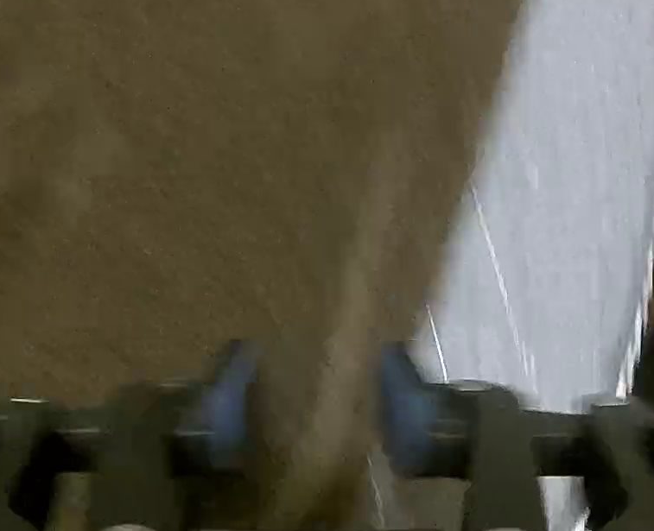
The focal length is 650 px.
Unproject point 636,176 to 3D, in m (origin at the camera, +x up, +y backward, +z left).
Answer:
(0.044, -0.311, -0.164)

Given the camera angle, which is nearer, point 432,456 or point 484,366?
point 432,456

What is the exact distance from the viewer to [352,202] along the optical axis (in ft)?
0.859

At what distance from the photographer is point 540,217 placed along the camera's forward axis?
0.937 ft

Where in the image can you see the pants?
[202,107]

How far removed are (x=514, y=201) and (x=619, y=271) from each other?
60 mm

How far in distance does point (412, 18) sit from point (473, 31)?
3.6 cm

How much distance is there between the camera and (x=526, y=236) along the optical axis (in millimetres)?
279

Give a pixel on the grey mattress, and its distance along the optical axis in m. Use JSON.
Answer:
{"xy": [582, 159], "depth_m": 0.309}

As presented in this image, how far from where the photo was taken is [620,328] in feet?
0.865

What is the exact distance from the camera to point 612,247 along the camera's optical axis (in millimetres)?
285

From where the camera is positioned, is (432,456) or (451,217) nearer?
(432,456)

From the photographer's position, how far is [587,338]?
25.8 centimetres

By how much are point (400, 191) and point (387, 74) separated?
0.071 metres

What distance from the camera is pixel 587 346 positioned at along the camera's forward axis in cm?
25.5

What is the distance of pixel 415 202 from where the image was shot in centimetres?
27.2

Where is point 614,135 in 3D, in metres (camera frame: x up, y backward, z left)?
(0.069, -0.323, -0.158)

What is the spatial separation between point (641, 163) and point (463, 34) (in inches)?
4.83

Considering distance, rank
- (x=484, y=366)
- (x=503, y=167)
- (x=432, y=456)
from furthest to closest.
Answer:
(x=503, y=167)
(x=484, y=366)
(x=432, y=456)
